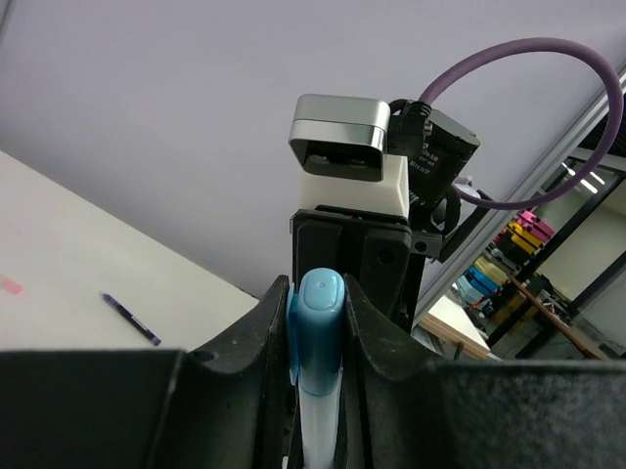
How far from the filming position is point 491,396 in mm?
32

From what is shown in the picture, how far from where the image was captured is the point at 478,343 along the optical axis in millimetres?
1200

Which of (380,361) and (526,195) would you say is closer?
(380,361)

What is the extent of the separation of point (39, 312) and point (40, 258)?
0.368ft

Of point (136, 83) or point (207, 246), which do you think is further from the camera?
point (207, 246)

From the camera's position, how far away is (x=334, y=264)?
18.8 centimetres

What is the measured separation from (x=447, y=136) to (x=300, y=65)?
582 mm

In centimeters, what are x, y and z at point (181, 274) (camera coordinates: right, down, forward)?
(-26.6, 7.4, 74.3)

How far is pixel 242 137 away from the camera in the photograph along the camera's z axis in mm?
778

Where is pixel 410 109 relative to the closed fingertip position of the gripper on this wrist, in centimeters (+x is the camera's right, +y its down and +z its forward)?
(4.3, -7.5, 2.2)

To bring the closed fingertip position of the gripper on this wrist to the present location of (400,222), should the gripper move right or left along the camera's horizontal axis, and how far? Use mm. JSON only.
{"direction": "right", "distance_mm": 44}

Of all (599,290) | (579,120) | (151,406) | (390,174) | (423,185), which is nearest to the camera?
(151,406)

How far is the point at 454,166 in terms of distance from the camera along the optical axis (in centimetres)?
24.0

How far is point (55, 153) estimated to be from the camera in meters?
0.790

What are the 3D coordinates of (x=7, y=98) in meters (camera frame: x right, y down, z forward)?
(-0.617, -0.274, 0.752)

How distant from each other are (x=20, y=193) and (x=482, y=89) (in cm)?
86.4

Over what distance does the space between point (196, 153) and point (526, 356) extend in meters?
4.277

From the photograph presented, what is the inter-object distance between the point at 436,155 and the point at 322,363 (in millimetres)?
164

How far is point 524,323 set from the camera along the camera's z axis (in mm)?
4121

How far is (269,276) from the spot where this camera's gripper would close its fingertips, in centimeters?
75.0

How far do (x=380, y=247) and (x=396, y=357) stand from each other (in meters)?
0.108

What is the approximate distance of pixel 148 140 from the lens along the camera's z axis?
780 millimetres

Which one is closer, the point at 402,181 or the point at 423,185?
the point at 402,181

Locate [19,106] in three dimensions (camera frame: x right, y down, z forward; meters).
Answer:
(-0.599, -0.260, 0.757)

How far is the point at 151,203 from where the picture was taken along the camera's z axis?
0.826 meters

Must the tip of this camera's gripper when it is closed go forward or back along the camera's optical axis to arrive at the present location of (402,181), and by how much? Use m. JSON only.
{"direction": "forward", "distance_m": 0.044}

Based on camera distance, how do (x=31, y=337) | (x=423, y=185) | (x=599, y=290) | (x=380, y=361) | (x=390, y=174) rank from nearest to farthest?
(x=380, y=361), (x=390, y=174), (x=423, y=185), (x=31, y=337), (x=599, y=290)
